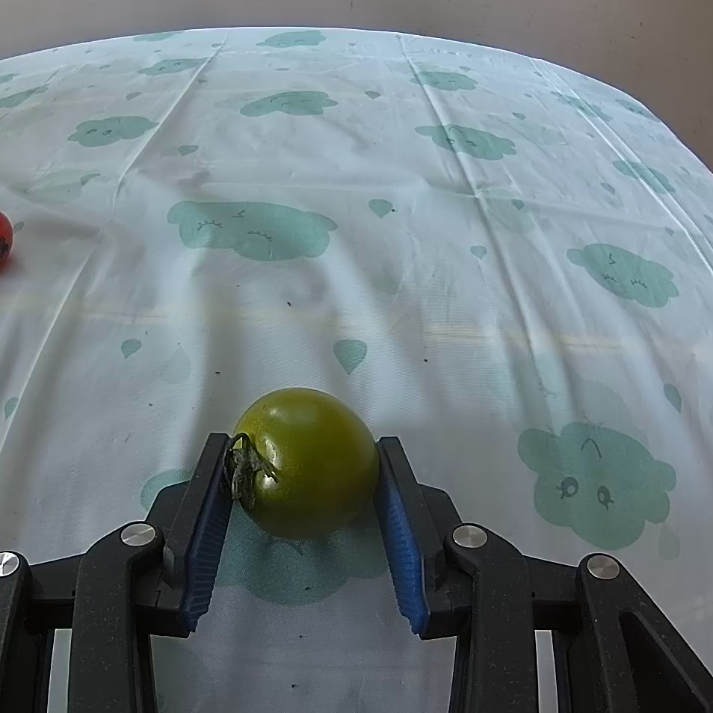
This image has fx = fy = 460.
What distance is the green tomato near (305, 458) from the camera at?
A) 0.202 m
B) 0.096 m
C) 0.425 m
B
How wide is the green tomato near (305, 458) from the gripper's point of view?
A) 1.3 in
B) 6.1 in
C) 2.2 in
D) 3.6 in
A
